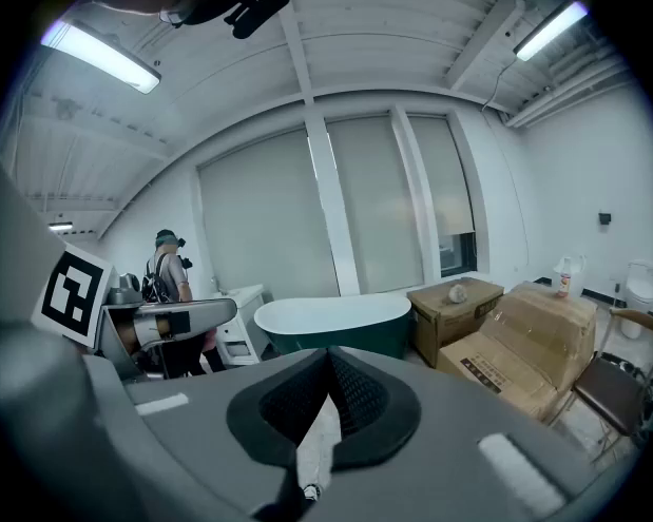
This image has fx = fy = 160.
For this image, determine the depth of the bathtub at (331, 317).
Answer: 162.6 centimeters, roughly.
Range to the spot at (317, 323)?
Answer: Depth: 162.0 centimeters.
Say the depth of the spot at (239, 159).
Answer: Somewhere near 172.1 centimeters.
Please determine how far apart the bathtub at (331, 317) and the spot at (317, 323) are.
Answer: They're about 16.8 centimeters apart.
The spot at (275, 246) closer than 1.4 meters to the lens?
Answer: No.
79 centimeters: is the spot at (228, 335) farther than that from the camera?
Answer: Yes.
